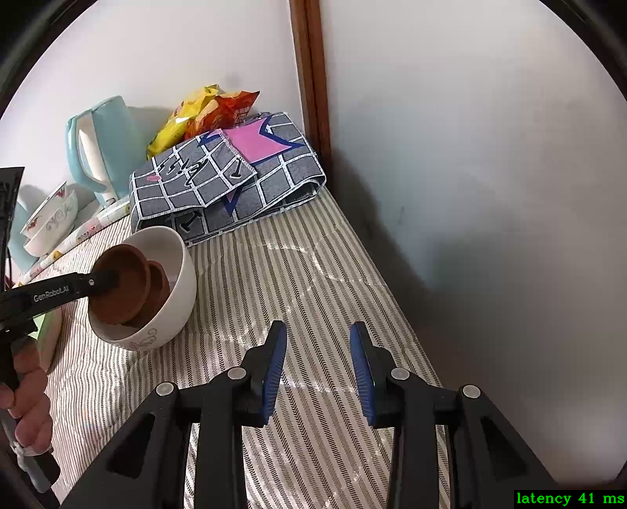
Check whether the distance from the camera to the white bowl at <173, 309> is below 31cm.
Yes.
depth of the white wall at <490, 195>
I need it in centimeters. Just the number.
18.1
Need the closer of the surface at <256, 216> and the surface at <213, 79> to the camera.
surface at <256, 216>
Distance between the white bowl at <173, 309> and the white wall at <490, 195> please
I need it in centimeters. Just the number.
29.1
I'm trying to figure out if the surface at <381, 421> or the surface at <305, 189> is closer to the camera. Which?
surface at <381, 421>
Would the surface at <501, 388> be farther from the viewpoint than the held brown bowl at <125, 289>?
Yes.
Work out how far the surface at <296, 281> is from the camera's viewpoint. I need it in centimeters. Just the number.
22.2
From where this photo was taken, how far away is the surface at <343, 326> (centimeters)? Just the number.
19.4
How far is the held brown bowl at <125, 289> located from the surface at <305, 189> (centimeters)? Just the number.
22.1
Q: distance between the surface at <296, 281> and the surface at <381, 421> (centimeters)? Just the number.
16.7
